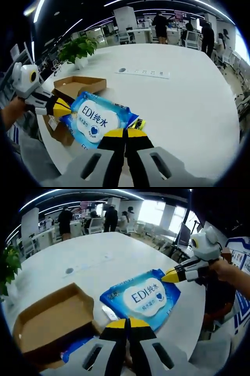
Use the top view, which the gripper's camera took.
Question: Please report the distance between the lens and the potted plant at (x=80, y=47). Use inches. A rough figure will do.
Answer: 19 inches.

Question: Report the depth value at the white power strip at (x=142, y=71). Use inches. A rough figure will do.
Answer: 16 inches.

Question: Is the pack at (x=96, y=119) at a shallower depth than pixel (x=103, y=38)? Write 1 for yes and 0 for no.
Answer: 1

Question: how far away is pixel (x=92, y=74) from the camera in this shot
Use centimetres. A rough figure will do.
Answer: 50 centimetres.

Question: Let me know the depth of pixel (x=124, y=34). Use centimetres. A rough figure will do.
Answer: 261 centimetres.

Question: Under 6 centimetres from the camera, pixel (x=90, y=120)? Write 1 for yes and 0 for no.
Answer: 0

